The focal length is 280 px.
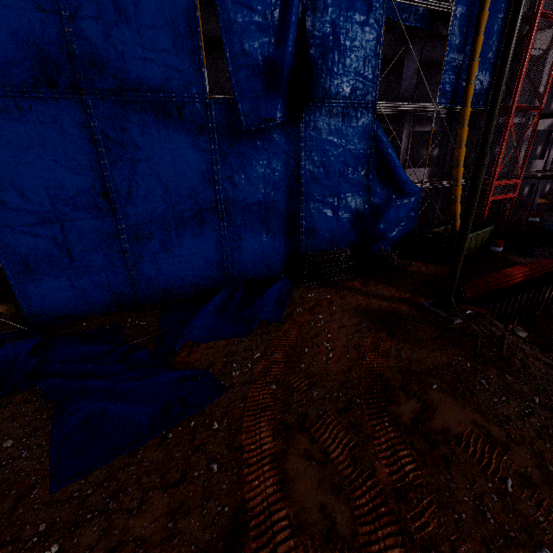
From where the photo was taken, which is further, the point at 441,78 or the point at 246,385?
the point at 441,78

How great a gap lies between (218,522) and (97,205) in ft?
34.4

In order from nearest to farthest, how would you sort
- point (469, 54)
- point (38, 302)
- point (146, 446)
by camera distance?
point (146, 446) < point (38, 302) < point (469, 54)

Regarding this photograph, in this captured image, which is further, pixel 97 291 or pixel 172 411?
pixel 97 291

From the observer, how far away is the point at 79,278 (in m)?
10.9

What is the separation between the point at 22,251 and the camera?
9898 mm

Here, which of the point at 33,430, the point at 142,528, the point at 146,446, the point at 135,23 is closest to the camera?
the point at 142,528

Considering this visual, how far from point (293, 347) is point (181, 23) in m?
11.6

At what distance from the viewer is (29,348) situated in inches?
360

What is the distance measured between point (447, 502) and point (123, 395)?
7861mm

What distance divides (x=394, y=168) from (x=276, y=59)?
25.3ft

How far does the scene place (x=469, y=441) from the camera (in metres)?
6.12

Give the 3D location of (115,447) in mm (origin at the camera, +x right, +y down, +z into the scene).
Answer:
(-3670, 3886, 6297)

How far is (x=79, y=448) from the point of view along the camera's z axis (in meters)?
6.30

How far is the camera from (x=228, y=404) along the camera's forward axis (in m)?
7.29

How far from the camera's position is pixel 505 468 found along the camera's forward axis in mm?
5609

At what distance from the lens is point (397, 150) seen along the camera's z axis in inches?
669

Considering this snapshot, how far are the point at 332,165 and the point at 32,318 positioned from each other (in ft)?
47.1

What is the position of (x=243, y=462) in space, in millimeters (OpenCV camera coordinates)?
(-720, 4027, 5980)

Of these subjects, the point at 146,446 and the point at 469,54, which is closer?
the point at 146,446

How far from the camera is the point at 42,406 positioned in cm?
745

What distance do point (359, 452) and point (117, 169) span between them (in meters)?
11.6

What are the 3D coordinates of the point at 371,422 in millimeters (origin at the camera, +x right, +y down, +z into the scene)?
(2297, 3503, 6652)
